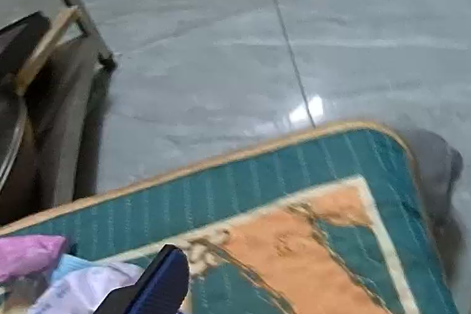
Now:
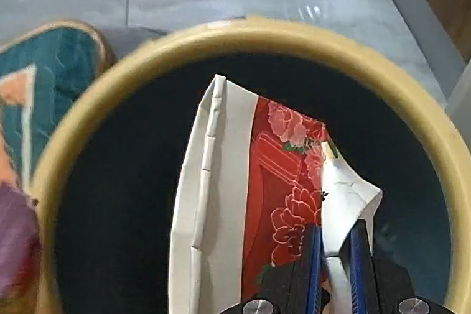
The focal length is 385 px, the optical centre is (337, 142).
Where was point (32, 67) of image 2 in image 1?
[359, 179]
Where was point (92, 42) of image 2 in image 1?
[401, 148]
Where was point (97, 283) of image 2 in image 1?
out of view
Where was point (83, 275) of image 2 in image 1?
out of view
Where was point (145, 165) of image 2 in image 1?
out of view
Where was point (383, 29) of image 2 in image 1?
out of view
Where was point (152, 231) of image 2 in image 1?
out of view
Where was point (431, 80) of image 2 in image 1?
out of view
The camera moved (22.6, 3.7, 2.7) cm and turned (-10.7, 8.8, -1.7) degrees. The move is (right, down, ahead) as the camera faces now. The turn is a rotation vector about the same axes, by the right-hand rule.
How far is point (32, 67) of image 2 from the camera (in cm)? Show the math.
In image 1: (359, 179)
Lens distortion: too large to triangulate
Estimated depth: about 23.9 cm
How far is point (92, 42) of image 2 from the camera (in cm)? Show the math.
In image 1: (401, 148)
Lens distortion: too large to triangulate
Estimated depth: about 28.6 cm
